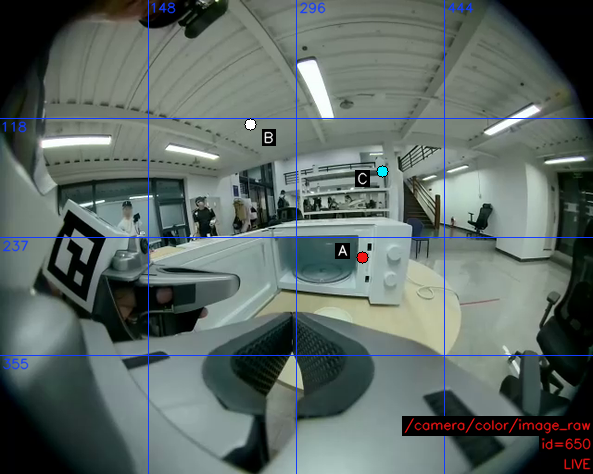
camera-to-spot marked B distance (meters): 2.25
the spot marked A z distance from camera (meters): 0.40
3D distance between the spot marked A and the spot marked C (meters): 3.30
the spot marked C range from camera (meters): 2.63
